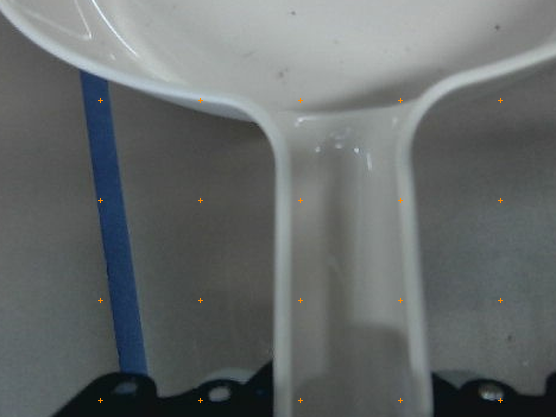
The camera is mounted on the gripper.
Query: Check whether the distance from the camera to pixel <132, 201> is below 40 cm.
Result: Yes.
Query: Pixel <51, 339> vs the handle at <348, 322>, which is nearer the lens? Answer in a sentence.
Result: Comparing pixel <51, 339> with the handle at <348, 322>, the nearer to the camera is the handle at <348, 322>.
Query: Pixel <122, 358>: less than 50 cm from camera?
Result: Yes.
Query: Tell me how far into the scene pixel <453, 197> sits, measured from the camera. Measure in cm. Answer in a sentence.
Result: Relative to the camera, pixel <453, 197> sits at a depth of 20.3 cm.
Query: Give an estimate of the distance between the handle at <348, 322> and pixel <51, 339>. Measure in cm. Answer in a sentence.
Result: In the real scene, the handle at <348, 322> and pixel <51, 339> are separated by 12.2 cm, point to point.
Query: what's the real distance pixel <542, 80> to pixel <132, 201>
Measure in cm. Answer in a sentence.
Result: Pixel <542, 80> and pixel <132, 201> are 16.0 cm apart.
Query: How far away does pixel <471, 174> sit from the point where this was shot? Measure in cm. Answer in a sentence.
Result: By my estimate, pixel <471, 174> is 20.4 cm from the camera.
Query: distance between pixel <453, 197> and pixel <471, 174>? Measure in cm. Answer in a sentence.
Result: The estimated distance from pixel <471, 174> to pixel <453, 197> is 1.1 cm.
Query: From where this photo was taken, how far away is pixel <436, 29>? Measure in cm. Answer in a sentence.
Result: The distance between the camera and pixel <436, 29> comes out to 19.2 cm.
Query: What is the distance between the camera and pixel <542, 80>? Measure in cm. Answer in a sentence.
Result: Along the camera's viewing axis, pixel <542, 80> is 20.7 cm out.
